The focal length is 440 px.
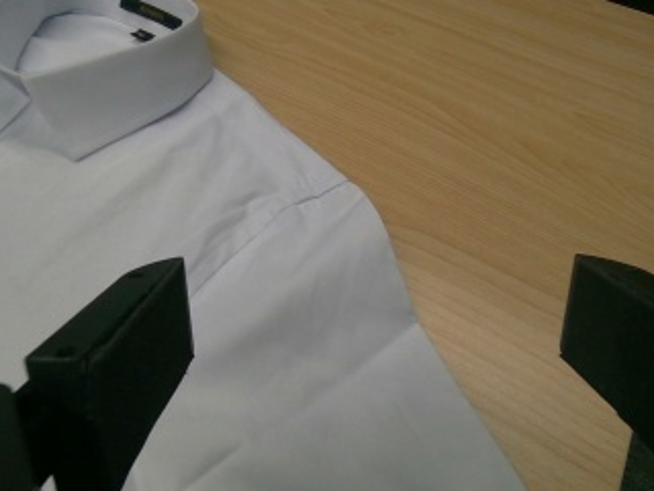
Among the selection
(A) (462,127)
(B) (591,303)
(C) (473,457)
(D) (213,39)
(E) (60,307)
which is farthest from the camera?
(D) (213,39)

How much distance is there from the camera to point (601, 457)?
18.1cm

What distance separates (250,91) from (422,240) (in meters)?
0.162

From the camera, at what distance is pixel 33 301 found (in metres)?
0.207

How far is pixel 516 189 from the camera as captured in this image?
0.267 metres

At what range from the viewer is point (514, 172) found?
0.902 feet

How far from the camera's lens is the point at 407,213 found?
0.252 meters

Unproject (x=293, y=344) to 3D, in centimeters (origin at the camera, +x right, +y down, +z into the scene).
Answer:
(-1.5, 4.6, 20.4)

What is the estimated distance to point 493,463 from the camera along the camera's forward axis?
0.178m

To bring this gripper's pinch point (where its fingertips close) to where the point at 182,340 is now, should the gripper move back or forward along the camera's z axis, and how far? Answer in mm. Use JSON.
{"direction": "back", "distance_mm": 21}

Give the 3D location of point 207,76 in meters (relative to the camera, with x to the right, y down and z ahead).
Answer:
(-0.081, -0.114, 0.301)

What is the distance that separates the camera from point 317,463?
0.175 metres

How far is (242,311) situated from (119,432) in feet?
0.460

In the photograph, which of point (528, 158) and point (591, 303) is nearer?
point (591, 303)

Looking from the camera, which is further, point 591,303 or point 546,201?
point 546,201

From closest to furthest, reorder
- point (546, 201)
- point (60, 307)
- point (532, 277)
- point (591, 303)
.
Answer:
point (591, 303), point (60, 307), point (532, 277), point (546, 201)

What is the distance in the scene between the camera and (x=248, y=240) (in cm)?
22.9

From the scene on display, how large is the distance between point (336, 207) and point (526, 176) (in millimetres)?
126

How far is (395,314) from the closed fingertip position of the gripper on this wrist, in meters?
0.103

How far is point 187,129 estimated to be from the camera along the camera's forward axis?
274mm

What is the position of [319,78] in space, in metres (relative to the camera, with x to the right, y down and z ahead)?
(-0.005, -0.120, 0.320)

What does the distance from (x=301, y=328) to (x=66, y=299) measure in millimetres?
112

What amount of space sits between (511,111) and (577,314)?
10.14 inches

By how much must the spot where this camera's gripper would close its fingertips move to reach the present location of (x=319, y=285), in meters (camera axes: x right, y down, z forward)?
(-0.013, 0.010, 0.098)

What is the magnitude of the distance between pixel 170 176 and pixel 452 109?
0.634 feet

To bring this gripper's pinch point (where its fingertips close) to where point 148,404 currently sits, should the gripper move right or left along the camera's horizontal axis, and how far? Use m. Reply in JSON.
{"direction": "left", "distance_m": 0.041}
